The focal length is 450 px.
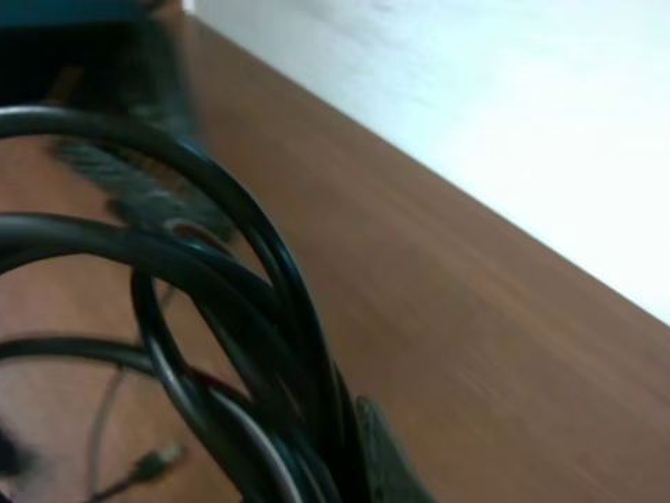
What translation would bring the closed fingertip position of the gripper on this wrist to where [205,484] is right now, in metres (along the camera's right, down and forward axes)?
(-0.090, 0.124, 0.216)

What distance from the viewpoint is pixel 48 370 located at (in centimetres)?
35.4

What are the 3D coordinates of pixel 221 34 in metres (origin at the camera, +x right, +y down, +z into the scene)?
(-0.227, -0.436, 0.911)

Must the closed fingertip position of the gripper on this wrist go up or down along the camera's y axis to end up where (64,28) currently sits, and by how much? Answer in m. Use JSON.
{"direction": "up", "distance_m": 0.097}

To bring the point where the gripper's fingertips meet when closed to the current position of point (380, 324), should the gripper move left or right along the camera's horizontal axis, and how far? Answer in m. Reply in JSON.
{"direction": "right", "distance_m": 0.041}

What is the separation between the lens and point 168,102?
0.155 metres

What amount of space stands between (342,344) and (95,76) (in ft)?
1.002

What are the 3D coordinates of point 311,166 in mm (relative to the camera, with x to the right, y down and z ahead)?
(-30, -114, 611)

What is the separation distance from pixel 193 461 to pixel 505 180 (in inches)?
18.52

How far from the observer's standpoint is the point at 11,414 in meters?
0.327

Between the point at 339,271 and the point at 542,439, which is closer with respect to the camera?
the point at 542,439

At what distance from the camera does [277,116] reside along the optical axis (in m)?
0.698

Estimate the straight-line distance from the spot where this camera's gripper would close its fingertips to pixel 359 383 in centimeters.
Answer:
29.9

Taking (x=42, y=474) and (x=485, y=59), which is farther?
(x=485, y=59)

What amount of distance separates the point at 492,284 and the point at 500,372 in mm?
114

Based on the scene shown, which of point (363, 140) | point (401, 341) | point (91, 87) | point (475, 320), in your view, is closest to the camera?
point (91, 87)

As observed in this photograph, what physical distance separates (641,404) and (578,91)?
31.8 centimetres

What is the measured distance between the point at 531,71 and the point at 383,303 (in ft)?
1.016

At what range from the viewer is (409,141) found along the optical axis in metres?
0.663

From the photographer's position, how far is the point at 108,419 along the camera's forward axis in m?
0.333

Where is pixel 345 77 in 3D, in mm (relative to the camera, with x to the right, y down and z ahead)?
(17, -273, 711)

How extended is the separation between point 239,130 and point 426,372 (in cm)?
43.6

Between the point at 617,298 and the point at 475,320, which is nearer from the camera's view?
the point at 475,320

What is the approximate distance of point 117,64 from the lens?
0.500 ft

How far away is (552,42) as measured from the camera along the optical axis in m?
0.472

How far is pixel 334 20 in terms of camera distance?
683 millimetres

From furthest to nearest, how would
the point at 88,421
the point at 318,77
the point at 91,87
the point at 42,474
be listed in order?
the point at 318,77, the point at 88,421, the point at 42,474, the point at 91,87
